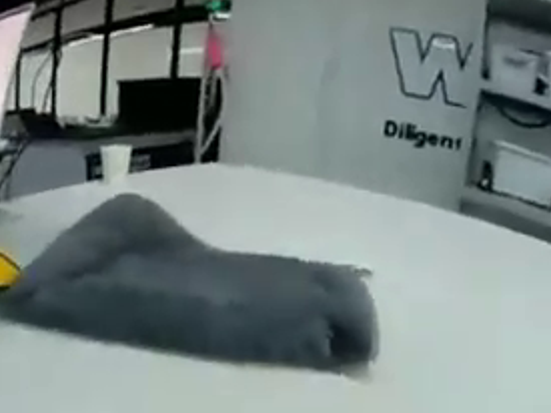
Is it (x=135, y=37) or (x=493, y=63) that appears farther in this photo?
(x=135, y=37)

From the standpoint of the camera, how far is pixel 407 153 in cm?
268.0

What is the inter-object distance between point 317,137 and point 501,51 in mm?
1376

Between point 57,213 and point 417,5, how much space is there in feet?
8.630

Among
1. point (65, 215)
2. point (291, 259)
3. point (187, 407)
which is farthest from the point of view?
point (65, 215)

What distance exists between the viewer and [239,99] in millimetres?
3004

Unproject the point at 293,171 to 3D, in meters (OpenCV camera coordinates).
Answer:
(0.127, -0.248, 2.975)

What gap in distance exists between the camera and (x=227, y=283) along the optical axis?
1.234 ft

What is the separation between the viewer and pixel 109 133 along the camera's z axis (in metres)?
2.509

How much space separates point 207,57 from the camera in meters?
2.824

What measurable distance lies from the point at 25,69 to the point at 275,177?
17.987 ft

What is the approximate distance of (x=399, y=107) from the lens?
2660mm

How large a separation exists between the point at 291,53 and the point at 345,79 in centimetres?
41.0

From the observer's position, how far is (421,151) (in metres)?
2.641

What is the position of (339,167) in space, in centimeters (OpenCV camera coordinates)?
(43.3, -27.5, 287.2)

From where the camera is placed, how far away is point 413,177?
2677mm

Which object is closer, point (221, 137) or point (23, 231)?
point (23, 231)

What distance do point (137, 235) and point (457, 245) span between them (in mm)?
555

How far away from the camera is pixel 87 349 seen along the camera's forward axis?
0.947 ft

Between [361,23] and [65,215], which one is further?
[361,23]

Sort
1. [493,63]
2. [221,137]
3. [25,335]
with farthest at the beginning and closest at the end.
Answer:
[221,137] → [493,63] → [25,335]

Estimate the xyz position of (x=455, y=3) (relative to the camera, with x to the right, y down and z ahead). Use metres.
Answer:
(1.163, -1.392, 2.378)

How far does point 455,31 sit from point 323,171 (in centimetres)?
134.7
